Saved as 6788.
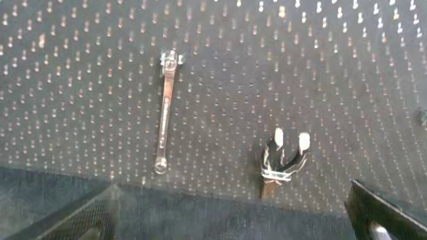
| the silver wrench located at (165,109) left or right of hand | left |
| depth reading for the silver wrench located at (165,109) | 325 millimetres |
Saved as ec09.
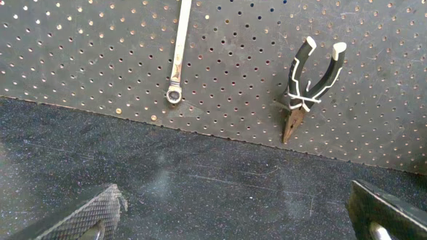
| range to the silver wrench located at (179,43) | 307 millimetres |
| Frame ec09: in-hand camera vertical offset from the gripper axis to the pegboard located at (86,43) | up by 13 millimetres |
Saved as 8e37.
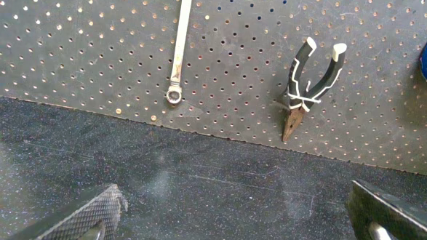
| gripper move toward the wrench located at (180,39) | left by 77 millimetres, up by 19 millimetres and forward by 239 millimetres |
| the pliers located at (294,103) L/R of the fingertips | right |
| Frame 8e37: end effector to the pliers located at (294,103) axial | 218 millimetres |
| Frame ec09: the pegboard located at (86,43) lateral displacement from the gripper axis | left by 204 millimetres |
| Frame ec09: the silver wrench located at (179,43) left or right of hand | left |
